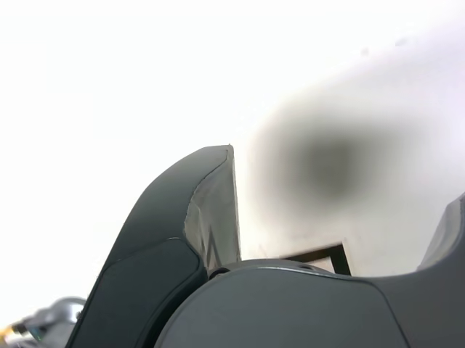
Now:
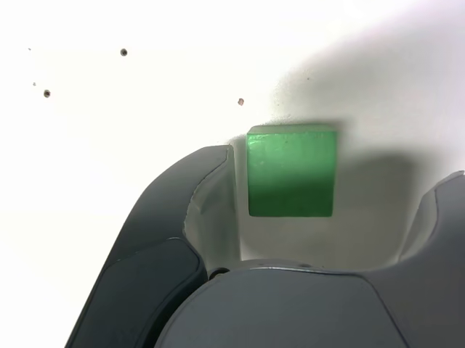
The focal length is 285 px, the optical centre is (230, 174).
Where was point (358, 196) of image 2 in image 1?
out of view
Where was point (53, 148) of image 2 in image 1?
out of view
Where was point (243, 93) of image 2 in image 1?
out of view
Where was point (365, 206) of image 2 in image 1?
out of view
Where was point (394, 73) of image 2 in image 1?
out of view
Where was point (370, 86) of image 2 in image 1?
out of view
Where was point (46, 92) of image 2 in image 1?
out of view
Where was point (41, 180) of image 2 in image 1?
out of view
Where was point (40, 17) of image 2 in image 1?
out of view
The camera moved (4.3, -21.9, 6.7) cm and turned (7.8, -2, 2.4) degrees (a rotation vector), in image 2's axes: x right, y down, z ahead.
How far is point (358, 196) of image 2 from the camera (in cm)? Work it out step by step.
Same point in image 1: out of view, so can't triangulate
Estimated depth: about 16.6 cm
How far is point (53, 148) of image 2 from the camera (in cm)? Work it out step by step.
Same point in image 1: out of view, so can't triangulate
Estimated depth: about 18.4 cm
